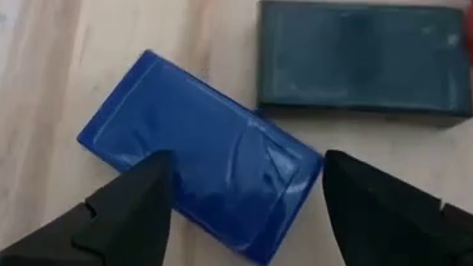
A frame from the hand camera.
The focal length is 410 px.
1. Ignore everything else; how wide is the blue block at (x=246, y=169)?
~2.7 cm
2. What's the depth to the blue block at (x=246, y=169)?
~9.6 cm
